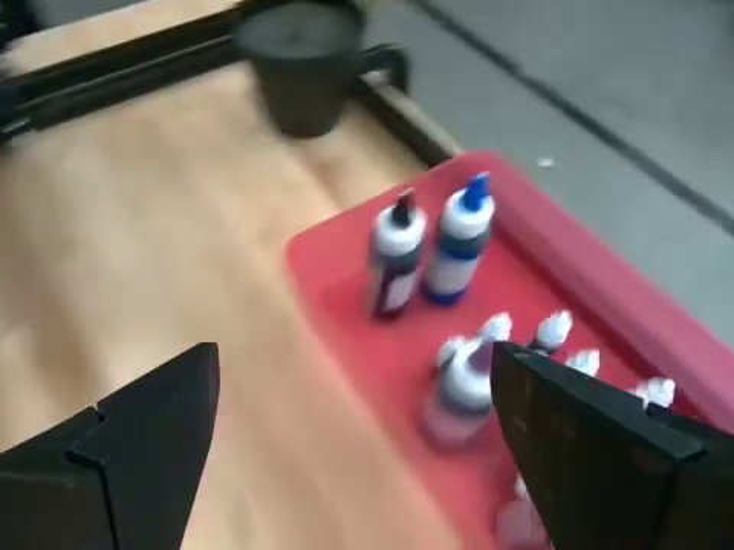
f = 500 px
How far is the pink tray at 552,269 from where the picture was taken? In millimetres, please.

369 mm, roughly.

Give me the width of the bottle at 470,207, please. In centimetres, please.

Around 2.8 cm, I'd say.

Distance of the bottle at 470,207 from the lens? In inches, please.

I'd say 11.6 in.

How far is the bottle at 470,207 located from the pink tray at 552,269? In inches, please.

Roughly 4.7 in.

